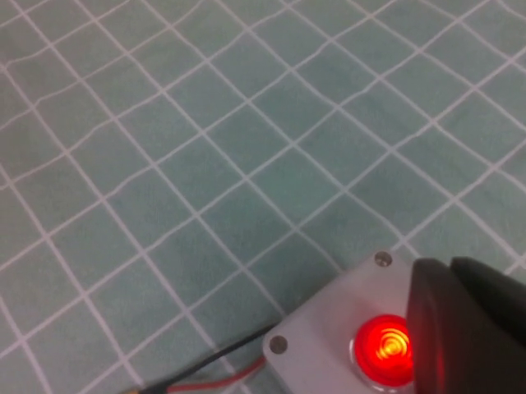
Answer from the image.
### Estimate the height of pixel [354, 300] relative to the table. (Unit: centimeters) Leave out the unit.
7.2

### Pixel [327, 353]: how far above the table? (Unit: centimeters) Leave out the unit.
7.0

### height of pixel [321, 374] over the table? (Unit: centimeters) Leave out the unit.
7.0

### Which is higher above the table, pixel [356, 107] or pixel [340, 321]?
pixel [340, 321]

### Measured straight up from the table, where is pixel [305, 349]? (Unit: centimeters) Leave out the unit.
7.0

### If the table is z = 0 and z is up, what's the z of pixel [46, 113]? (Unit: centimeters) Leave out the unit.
0.0

